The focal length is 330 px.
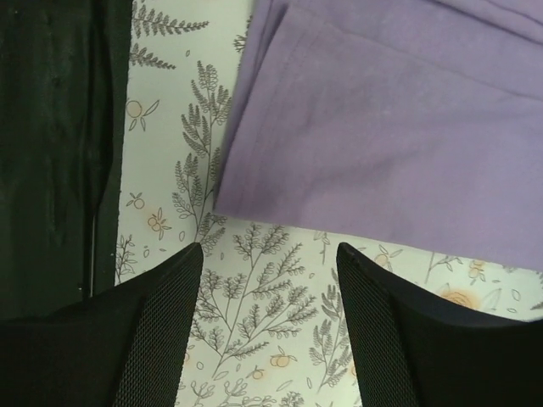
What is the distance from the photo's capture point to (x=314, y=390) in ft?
0.813

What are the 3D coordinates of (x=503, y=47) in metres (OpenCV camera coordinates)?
(0.139, -0.096, 0.198)

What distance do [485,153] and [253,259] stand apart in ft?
0.545

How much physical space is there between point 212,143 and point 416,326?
148 mm

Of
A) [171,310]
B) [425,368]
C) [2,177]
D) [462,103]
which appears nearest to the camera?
[425,368]

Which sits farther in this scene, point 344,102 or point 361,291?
point 344,102

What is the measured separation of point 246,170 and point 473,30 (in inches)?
6.11

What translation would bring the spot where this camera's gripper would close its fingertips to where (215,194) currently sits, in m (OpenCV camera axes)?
(-0.031, -0.026, 0.044)

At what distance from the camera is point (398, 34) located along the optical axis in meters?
0.186

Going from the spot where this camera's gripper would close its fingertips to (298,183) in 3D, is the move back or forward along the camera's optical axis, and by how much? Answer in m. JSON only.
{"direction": "forward", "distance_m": 0.051}

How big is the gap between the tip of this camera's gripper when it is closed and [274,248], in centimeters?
6.2

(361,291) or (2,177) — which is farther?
(2,177)

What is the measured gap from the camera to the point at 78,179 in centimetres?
18.2

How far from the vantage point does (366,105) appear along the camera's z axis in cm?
19.5

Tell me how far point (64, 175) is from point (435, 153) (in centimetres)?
22.0

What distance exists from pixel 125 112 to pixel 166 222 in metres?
0.065

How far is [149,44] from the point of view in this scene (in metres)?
0.169

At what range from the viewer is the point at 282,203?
0.659 ft

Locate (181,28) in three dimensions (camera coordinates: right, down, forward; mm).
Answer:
(-46, -92, 169)

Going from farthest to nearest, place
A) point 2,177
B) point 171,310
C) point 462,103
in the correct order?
point 462,103, point 2,177, point 171,310

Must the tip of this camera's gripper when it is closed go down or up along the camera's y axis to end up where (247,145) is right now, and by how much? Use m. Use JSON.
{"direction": "up", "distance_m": 0.054}

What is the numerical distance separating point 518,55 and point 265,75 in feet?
0.513

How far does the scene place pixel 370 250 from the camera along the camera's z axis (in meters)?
0.222

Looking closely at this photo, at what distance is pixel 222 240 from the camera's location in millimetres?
204

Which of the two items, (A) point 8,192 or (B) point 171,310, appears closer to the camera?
(B) point 171,310

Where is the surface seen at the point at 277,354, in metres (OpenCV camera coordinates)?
(0.004, 0.104, 0.234)

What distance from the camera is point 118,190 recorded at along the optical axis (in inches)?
7.37
